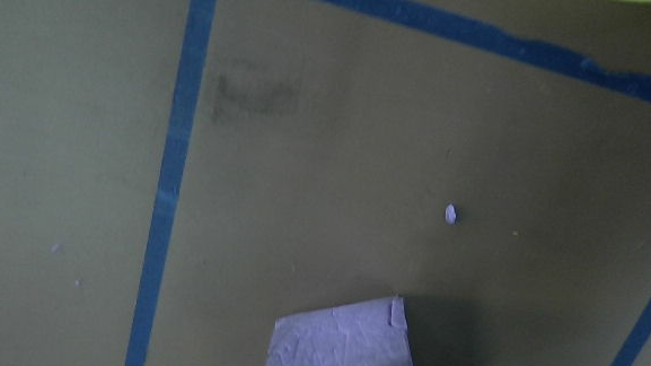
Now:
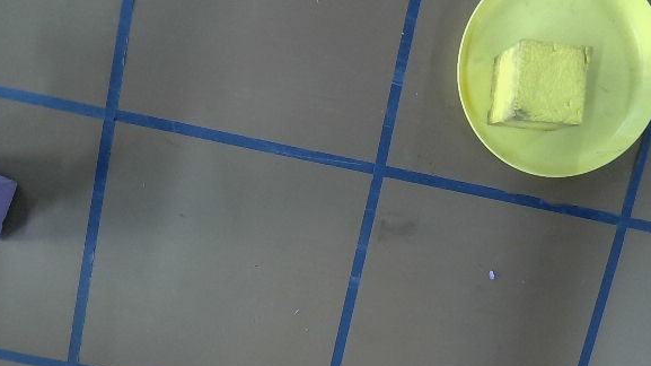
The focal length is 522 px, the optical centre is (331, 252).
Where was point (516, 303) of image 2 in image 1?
[493, 274]
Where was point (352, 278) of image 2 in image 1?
[161, 195]
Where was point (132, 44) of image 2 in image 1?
out of view
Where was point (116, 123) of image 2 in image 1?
out of view
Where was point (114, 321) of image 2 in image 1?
out of view
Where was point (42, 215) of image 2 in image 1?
out of view
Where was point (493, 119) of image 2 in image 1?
out of view
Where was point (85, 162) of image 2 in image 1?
out of view
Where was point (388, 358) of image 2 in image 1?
[238, 347]
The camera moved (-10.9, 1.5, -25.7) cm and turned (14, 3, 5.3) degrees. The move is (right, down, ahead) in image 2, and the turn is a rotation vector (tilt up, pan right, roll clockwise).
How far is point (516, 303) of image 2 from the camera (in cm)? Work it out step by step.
Match in image 1: (493, 274)
Lens distortion: small
Without the rotation = (493, 274) rotated by (-14, -3, -5.3) degrees = (476, 390)
Parallax in y = 390 - 303 = 87 px
Pixels from centre = 390 - 252 = 138 px
Depth = (focal length * move down - pixels from centre * move ahead) / parallax = (522 * 1.5 - 138 * (-25.7)) / 87 = (783 - (-3546.6)) / 87 = 4329.6 / 87 = 49.8 cm
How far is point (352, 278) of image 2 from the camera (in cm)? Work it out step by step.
Match in image 1: (161, 195)
Lens distortion: small
Without the rotation = (161, 195) rotated by (-14, -3, -5.3) degrees = (130, 341)
Parallax in x = 130 - 352 = -222 px
Pixels from centre = 130 - 331 = -201 px
Depth = (focal length * move right - pixels from centre * move ahead) / parallax = (522 * (-10.9) - (-201) * (-25.7)) / (-222) = (-5689.8 - 5165.7) / (-222) = -10855.5 / (-222) = 48.9 cm
